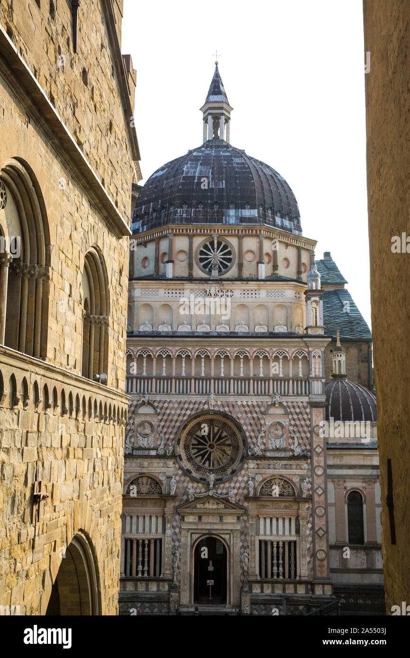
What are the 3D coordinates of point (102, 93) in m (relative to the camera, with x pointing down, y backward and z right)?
(-4.42, -13.57, -1.91)

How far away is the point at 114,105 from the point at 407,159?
8.44m

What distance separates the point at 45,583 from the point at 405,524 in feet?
16.4

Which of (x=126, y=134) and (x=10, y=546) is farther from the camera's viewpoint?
(x=126, y=134)

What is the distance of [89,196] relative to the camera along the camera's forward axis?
12633 mm

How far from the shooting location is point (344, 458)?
113 ft

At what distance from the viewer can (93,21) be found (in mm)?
12875

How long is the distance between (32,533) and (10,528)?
82 centimetres

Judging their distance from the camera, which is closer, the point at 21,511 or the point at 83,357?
the point at 21,511

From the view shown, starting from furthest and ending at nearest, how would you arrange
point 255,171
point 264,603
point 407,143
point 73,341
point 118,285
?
point 255,171 → point 264,603 → point 118,285 → point 73,341 → point 407,143

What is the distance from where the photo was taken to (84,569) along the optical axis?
495 inches

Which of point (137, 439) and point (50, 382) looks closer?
point (50, 382)

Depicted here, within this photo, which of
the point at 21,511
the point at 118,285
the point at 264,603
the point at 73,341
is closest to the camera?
the point at 21,511

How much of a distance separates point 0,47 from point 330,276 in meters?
43.8

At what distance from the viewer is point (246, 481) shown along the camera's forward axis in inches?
1266

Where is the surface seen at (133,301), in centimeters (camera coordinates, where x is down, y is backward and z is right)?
(-132, -3466, -341)

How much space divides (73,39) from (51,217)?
127 inches

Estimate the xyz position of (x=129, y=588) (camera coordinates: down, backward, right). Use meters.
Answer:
(11.14, -31.14, -3.27)

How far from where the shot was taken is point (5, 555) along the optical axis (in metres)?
8.48

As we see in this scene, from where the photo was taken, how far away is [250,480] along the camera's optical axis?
3212 cm

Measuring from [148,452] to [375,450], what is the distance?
439 inches

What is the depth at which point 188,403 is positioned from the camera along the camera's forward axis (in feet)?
109

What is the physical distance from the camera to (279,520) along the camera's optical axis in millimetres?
31797
